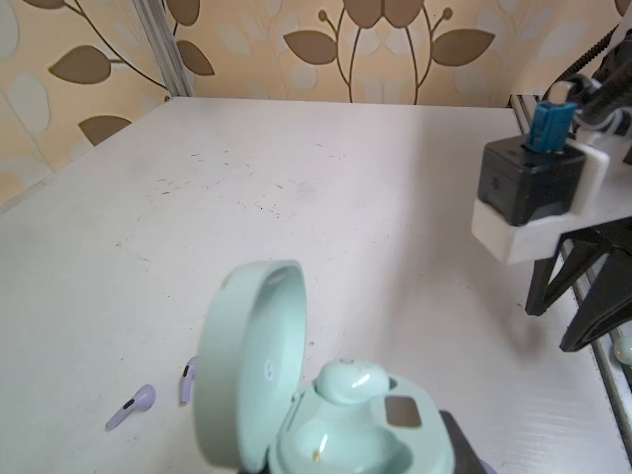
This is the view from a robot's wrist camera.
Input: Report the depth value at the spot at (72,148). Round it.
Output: roughly 62 cm
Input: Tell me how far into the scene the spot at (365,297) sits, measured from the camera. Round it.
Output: roughly 29 cm
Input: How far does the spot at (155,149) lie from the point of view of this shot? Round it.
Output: roughly 58 cm
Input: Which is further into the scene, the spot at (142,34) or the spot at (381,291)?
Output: the spot at (142,34)
